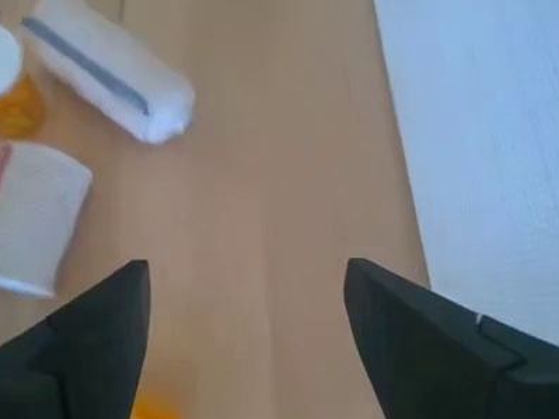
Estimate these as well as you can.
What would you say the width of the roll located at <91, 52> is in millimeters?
Approximately 46 mm
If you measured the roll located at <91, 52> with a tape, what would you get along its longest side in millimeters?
Approximately 117 mm
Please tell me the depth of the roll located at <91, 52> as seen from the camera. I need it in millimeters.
Approximately 269 mm
